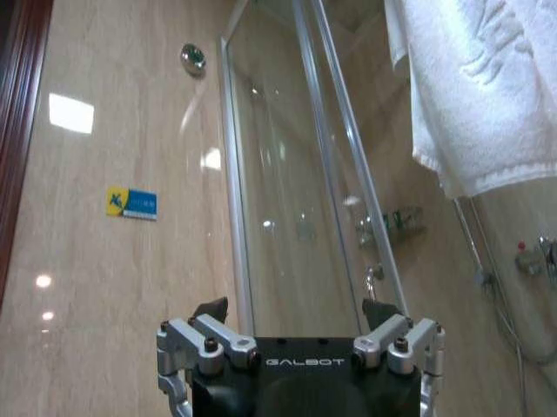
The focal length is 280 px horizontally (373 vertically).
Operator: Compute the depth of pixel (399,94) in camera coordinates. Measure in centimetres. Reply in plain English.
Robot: The estimated depth of pixel (399,94) from the camera is 144.2 cm.
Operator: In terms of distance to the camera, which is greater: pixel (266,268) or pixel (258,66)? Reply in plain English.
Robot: Between pixel (266,268) and pixel (258,66), the greater distance from the camera belongs to pixel (258,66).
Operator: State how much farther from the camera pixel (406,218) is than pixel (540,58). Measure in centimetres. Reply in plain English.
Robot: The camera's distance to pixel (406,218) is greater than its distance to pixel (540,58) by 91.8 cm.
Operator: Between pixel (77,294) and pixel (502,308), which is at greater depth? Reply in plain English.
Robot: Looking at pixel (77,294) and pixel (502,308), the one further back is pixel (502,308).
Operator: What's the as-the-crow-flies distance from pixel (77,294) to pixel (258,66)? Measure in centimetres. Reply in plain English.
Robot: Pixel (77,294) and pixel (258,66) sit about 72.9 cm from each other.
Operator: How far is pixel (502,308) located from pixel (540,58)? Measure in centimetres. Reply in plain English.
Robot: In the real scene, pixel (502,308) and pixel (540,58) are separated by 86.4 cm, point to point.
